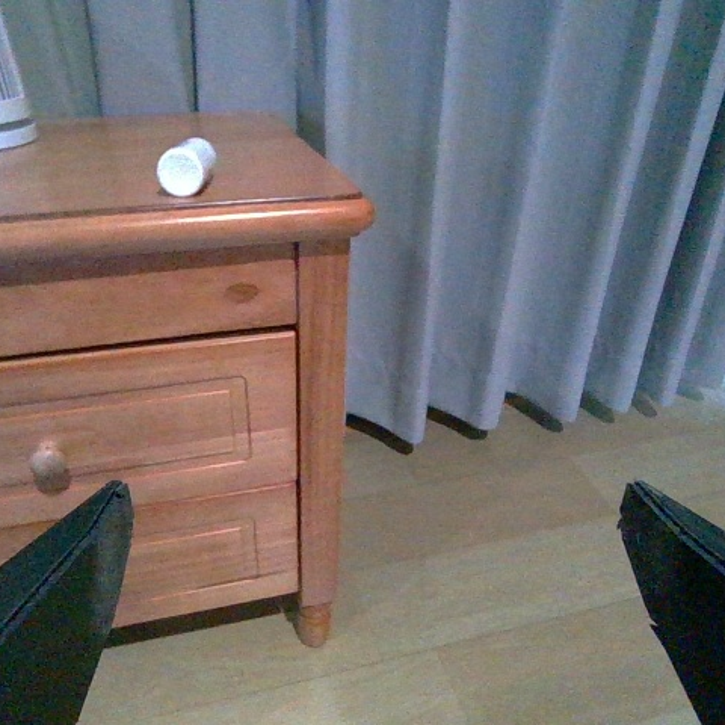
the medicine bottle at column 186, row 168 distance from lens:
15.4 in
depth reading for the drawer at column 68, row 438:
17.6 in
the medicine bottle at column 186, row 168 - width:
1.2 in
